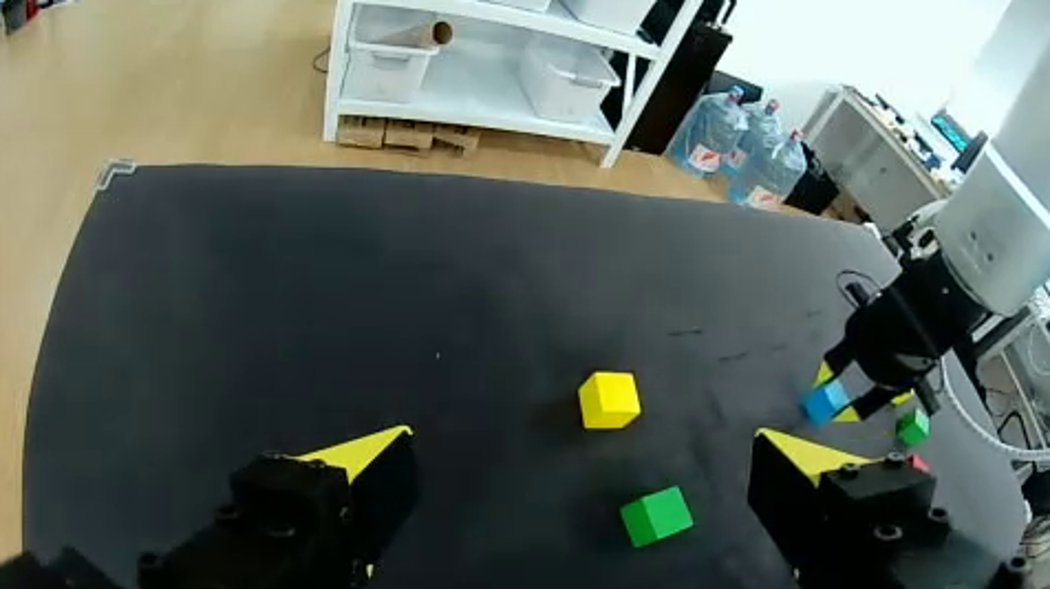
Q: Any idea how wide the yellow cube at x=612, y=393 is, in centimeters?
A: roughly 4.0 cm
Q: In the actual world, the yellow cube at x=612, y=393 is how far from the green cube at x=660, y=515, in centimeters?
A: roughly 8.8 cm
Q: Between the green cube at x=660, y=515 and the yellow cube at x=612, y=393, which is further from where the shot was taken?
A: the yellow cube
